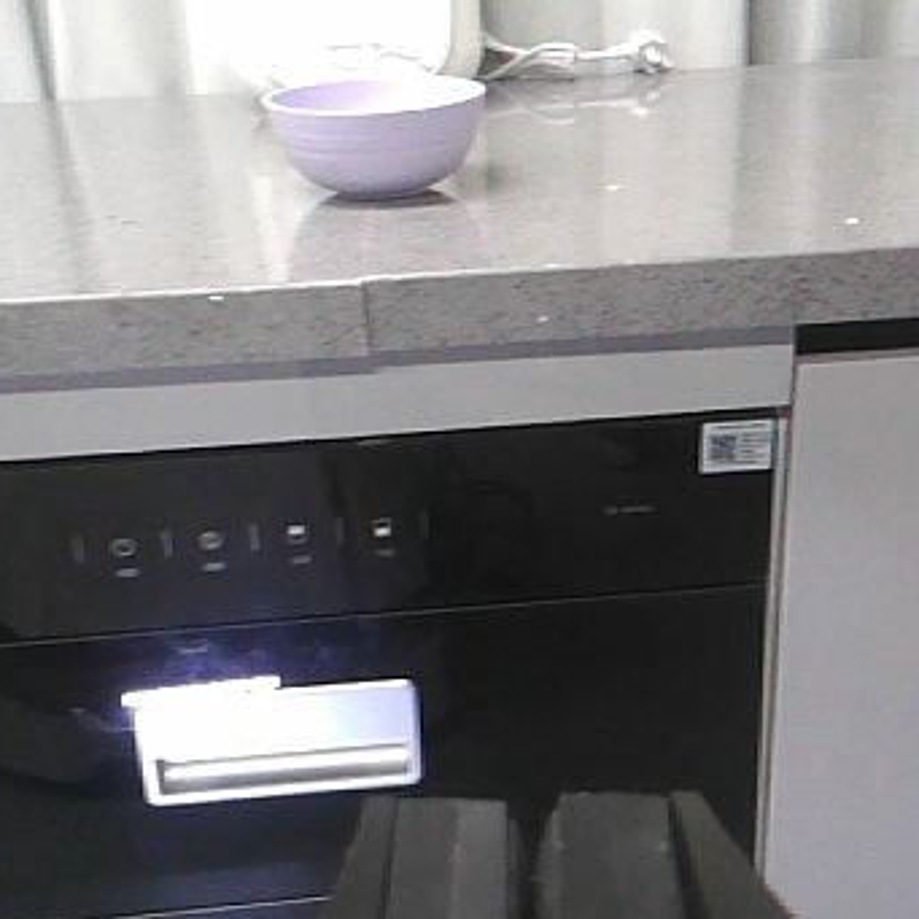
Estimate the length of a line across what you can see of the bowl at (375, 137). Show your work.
Actual span ≈ 11.4 cm
Opposite edges: (278, 137), (472, 137)
Span in pixels = 472 - 278 = 194 px
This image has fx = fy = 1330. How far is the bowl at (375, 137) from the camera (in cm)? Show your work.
Depth = focal length · actual span / span in pixels = 1330 · 11.4 / 194 = 78.2 cm
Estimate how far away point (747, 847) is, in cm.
86.9
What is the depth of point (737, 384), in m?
0.718
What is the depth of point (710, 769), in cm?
83.4
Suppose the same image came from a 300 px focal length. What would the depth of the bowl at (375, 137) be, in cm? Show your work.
Depth = focal length · actual span / span in pixels = 300 · 11.4 / 194 = 17.6 cm
